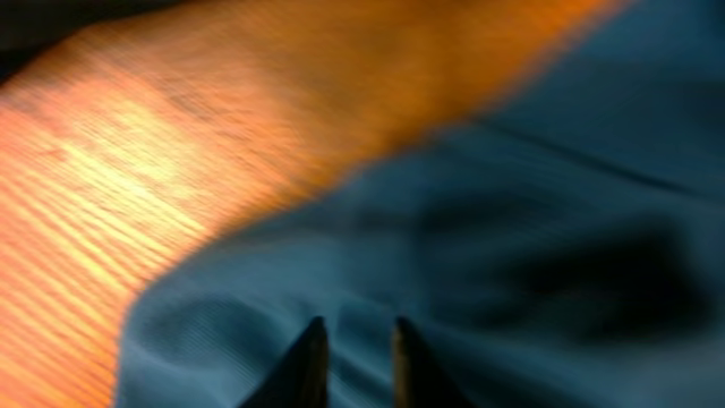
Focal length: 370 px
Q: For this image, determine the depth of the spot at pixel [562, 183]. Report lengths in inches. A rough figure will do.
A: That's 3 in.
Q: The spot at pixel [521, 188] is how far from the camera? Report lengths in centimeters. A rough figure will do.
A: That's 8 cm.
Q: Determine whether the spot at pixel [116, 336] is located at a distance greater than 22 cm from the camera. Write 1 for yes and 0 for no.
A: 0
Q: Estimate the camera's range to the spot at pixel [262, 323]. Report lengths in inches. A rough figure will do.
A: I'd estimate 4 in.
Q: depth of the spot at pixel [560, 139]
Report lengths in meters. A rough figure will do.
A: The spot at pixel [560, 139] sits about 0.07 m away.
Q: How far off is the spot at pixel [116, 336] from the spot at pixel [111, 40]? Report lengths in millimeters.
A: Somewhere around 92 mm.
